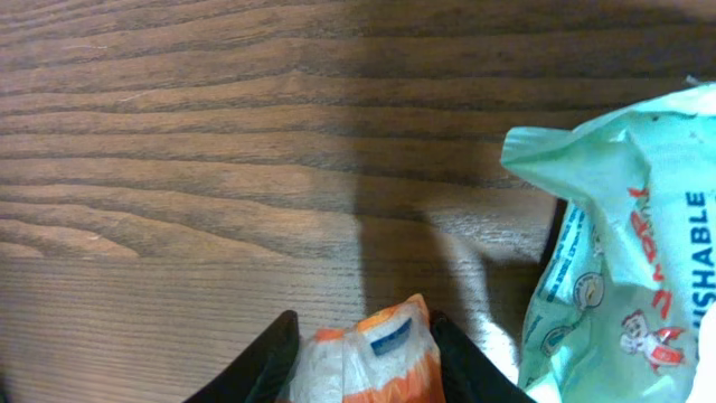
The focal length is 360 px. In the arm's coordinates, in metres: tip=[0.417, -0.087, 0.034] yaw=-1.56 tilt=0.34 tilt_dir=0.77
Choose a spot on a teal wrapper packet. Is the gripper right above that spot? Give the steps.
Teal wrapper packet: at (624, 296)
Where the gripper would land: (357, 330)
Offset right in the picture ≈ 0.065 m
Offset up in the picture ≈ 0.012 m
Picture right, in the arm's axes = (cos(yaw), sin(yaw)) = (cos(-1.56), sin(-1.56)) = (0.011, -1.000)
Picture up, in the arm's axes = (-sin(yaw), cos(yaw)) = (1.000, 0.011)
Move = offset right · picture right + offset up · picture up = 0.065 · (0.011, -1.000) + 0.012 · (1.000, 0.011) = (0.013, -0.065) m
Target = tip + move = (0.417, -0.087) + (0.013, -0.065) = (0.430, -0.152) m
Distance to move = √(0.013² + (-0.065)²) = 0.066 m
Lined up (within 0.02 m)? 0.066 ≥ 0.02, so no
